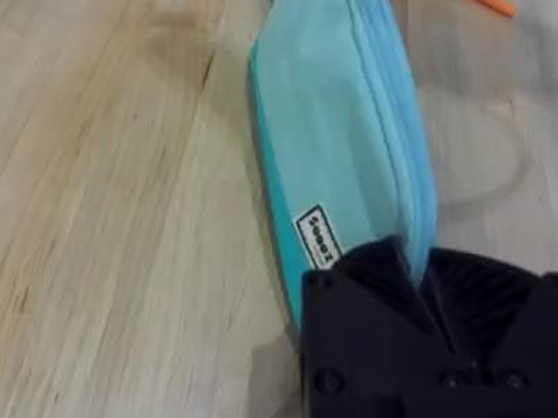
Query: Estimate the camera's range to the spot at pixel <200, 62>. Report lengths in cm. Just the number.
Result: 33.7
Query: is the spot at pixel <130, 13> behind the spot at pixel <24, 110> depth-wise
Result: yep
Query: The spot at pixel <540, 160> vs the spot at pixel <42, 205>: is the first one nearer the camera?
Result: nope
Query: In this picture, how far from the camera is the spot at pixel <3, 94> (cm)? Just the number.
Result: 30.7
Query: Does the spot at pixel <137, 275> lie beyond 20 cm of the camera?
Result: yep
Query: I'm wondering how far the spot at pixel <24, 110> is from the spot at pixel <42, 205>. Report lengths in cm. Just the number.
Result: 6.7
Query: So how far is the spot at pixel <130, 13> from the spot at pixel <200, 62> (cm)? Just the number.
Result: 6.4
